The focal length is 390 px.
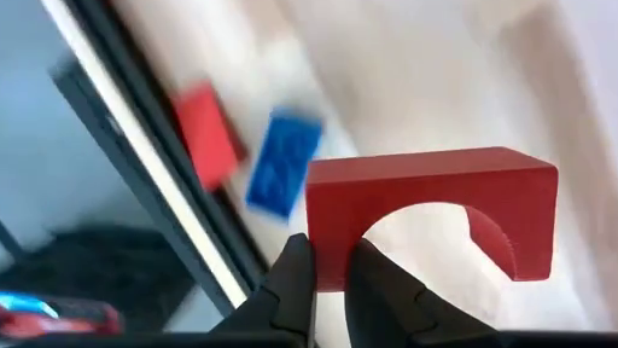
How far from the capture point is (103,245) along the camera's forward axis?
1160mm

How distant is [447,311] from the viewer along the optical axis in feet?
0.21

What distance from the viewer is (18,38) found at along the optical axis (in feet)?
3.75

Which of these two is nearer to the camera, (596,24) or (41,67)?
(596,24)

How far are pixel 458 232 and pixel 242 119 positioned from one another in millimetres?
158

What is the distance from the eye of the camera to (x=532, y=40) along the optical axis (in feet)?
0.72

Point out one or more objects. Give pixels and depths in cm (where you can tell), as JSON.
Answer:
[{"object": "red arch-shaped block", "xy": [433, 204]}, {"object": "red arch", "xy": [322, 235], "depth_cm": 9.5}]

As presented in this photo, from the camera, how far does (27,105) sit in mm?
1200

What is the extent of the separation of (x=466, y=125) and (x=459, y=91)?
2.1 centimetres

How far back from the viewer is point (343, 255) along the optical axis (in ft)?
0.31

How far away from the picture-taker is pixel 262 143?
256 mm

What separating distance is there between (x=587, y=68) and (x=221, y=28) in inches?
8.22

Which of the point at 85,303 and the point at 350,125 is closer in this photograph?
the point at 350,125

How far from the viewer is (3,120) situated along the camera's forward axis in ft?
4.02

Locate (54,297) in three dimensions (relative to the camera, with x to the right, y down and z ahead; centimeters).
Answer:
(-62.2, 30.2, 91.4)

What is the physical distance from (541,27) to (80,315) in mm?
1059

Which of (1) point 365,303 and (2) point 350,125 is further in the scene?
(2) point 350,125

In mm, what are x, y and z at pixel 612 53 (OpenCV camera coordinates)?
(163, -64, 217)
